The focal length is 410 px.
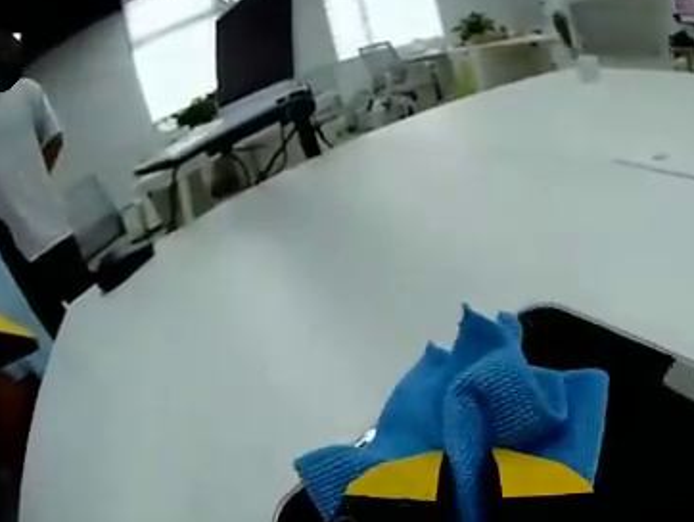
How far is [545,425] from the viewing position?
97 millimetres

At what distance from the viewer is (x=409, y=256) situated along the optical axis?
27.4cm

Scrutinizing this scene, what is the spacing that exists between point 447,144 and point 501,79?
3406 millimetres

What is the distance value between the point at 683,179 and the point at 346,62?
4818mm

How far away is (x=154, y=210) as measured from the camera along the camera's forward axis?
8.353 feet

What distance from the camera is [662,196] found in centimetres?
22.4

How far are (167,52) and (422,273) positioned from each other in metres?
4.696

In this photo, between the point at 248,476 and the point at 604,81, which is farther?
the point at 604,81

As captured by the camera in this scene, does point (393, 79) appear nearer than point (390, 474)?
No

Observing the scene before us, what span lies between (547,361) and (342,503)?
0.110 metres

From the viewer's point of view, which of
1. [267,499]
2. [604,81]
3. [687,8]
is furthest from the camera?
[687,8]

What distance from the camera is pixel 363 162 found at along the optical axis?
52.8cm

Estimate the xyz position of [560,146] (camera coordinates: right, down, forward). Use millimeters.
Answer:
(215, -122, 363)

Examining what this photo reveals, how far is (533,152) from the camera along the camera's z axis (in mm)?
368

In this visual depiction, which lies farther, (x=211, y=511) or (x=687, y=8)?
(x=687, y=8)

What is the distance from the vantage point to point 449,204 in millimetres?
323

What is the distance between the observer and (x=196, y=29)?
381.1cm

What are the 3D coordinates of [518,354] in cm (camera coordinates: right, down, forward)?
(5.1, 2.9, 11.2)

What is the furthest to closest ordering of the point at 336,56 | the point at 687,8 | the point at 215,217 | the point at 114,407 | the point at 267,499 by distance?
1. the point at 336,56
2. the point at 687,8
3. the point at 215,217
4. the point at 114,407
5. the point at 267,499

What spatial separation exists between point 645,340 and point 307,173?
51.0 centimetres

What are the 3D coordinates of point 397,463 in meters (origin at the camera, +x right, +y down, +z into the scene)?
(0.011, 0.054, 0.099)

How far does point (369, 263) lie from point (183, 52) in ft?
15.214

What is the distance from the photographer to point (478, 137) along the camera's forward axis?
47.1 cm
